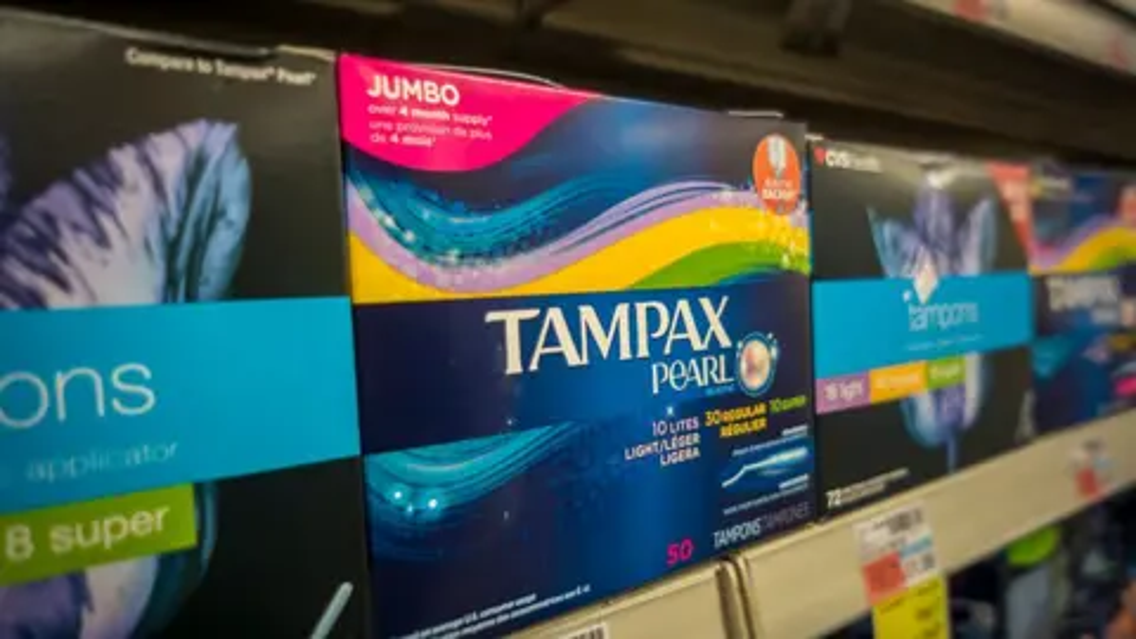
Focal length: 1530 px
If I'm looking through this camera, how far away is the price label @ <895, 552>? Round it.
79 cm

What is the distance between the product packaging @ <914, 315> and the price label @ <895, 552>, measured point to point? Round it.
12 cm

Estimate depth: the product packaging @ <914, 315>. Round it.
81 cm

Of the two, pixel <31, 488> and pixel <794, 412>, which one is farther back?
Pixel <794, 412>

